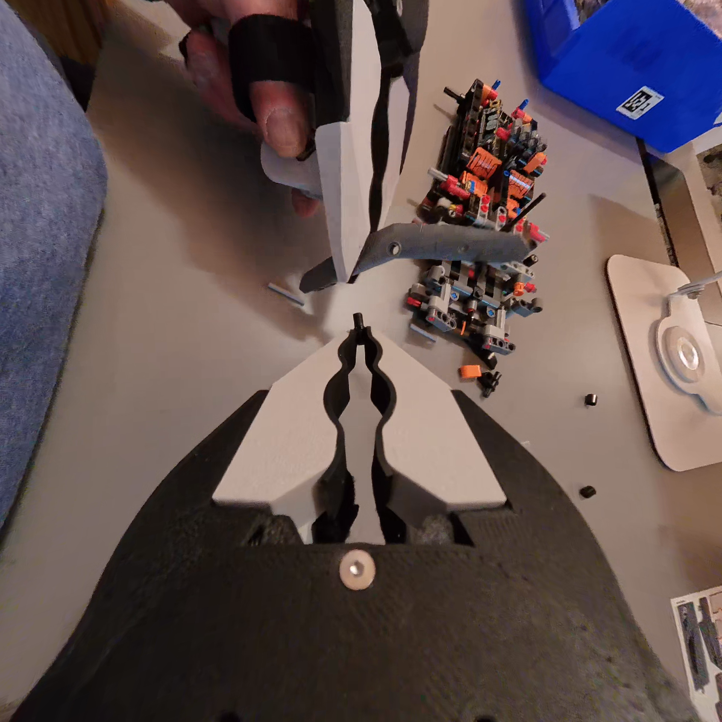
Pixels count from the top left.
which nearer pixel (x=180, y=214) or pixel (x=90, y=376): Pixel (x=90, y=376).
closest between pixel (x=211, y=248) and pixel (x=53, y=518): Pixel (x=53, y=518).
nearest to cam (pixel (x=488, y=504)|pixel (x=629, y=316)): Pixel (x=488, y=504).
pixel (x=64, y=24) observed depth: 423 mm.
distance between pixel (x=53, y=518) and pixel (x=211, y=248): 146 mm.
